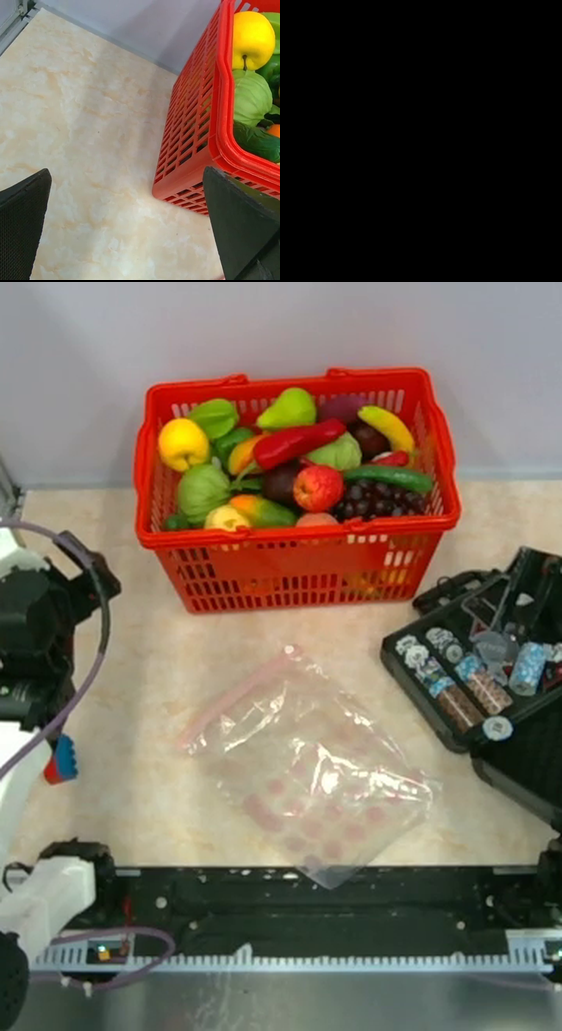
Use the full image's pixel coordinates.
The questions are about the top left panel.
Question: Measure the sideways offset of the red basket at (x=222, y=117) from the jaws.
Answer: 82 mm to the right.

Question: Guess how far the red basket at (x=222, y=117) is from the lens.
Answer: About 222 mm.

